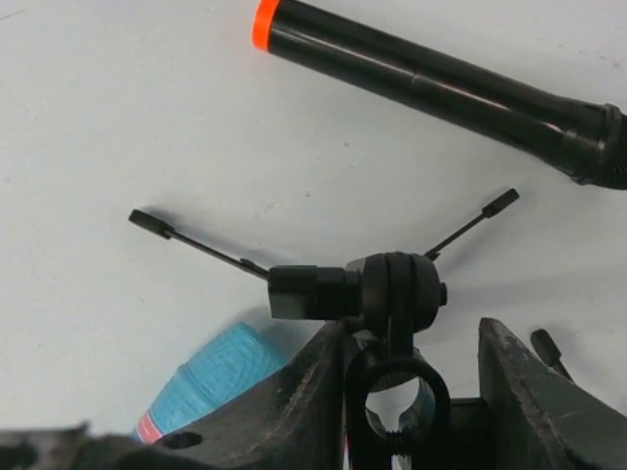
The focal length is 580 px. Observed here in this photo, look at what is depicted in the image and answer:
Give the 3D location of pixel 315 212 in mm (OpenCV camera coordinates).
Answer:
(3, -13, 340)

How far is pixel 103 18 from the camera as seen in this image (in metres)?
0.358

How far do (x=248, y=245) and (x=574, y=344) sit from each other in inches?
7.99

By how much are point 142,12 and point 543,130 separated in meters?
0.240

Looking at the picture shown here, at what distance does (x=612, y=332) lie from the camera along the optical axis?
13.01 inches

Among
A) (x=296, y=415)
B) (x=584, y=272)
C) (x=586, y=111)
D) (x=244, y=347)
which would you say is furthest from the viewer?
(x=584, y=272)

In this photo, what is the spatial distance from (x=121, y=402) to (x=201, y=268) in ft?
0.265

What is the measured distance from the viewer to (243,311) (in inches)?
12.96

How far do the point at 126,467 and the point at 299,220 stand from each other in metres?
0.299

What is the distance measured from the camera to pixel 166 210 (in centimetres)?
33.9

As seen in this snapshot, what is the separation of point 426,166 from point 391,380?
23.9cm

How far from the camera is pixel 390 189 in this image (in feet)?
1.128

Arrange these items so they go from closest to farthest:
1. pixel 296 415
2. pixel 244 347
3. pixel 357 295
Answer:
pixel 296 415 → pixel 357 295 → pixel 244 347

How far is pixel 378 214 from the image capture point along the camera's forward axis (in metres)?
0.341

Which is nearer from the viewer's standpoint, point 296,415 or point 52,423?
point 296,415

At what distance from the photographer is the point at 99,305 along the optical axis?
32.8cm

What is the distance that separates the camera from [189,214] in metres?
0.338

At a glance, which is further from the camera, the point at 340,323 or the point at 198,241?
the point at 198,241

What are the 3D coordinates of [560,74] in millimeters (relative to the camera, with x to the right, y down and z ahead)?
(162, -106, 361)

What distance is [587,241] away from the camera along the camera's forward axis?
341 mm

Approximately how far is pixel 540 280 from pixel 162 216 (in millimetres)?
223

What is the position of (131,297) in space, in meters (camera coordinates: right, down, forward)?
(-0.095, 0.034, 0.330)
